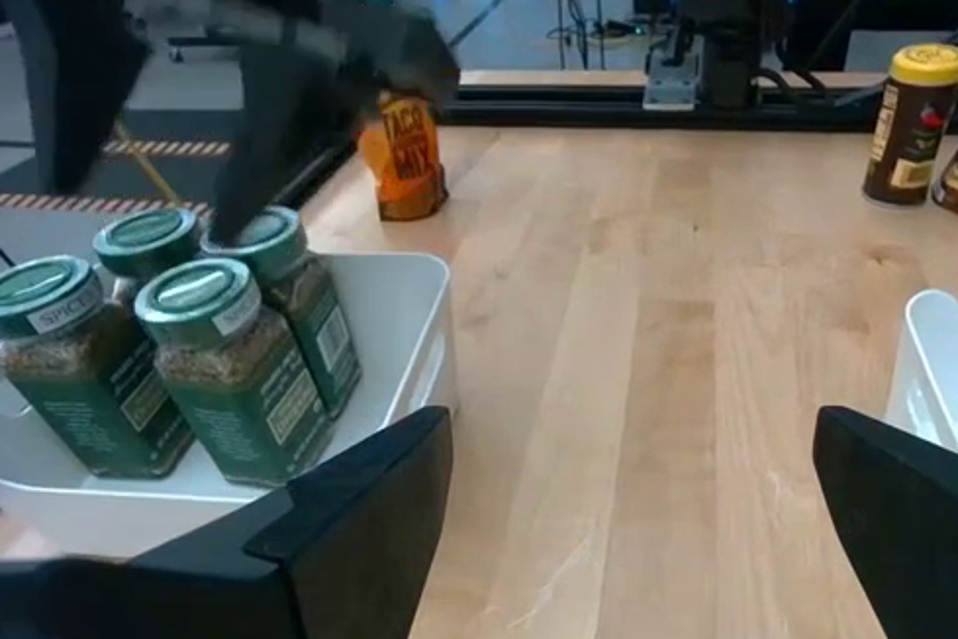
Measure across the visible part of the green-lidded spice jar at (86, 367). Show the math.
Actual size ≈ 11.4 cm
Edges: (7, 269), (169, 471)
Size in the image = √((169 - 7)² + (471 - 269)²) = 259 px
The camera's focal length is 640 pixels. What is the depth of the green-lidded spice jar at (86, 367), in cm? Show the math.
Depth = focal length × actual size / size in the image = 640 × 11.4 / 259 = 28.2 cm
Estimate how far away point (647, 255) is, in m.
0.46
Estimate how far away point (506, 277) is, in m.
0.45
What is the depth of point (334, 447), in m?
0.33
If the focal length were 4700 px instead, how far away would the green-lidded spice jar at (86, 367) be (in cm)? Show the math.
Depth = focal length × actual size / size in the image = 4700 × 11.4 / 259 = 206.9 cm
